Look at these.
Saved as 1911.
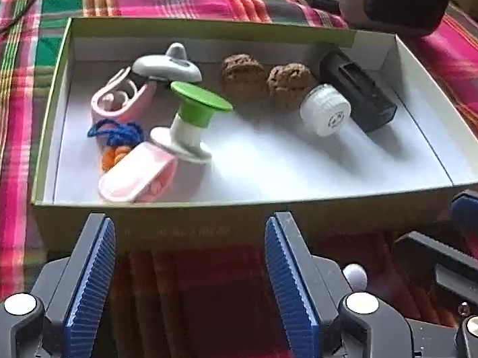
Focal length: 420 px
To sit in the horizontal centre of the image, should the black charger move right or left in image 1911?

Left.

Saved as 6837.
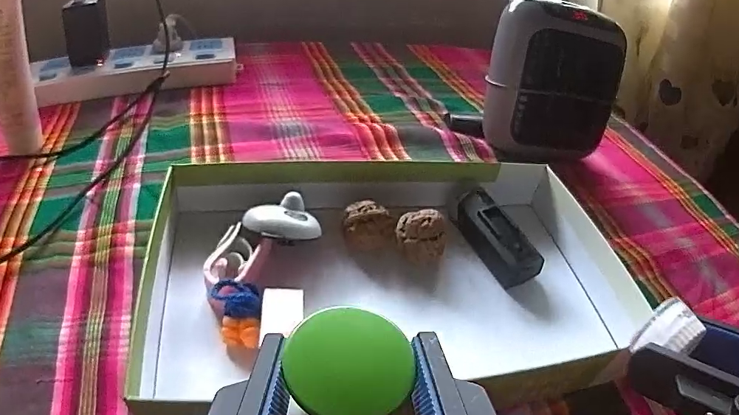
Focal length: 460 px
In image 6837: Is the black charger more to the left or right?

Right.

